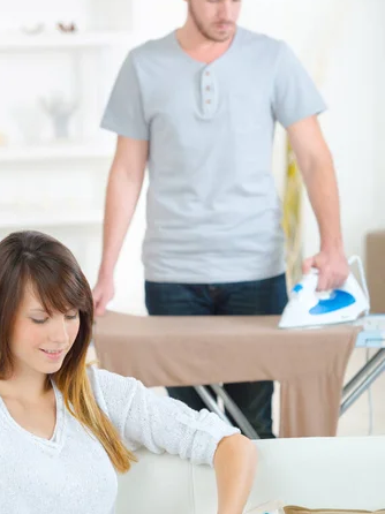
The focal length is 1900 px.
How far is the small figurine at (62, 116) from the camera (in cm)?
855.0
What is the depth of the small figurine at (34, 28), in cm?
833.5
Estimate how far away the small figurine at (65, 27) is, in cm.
834.8
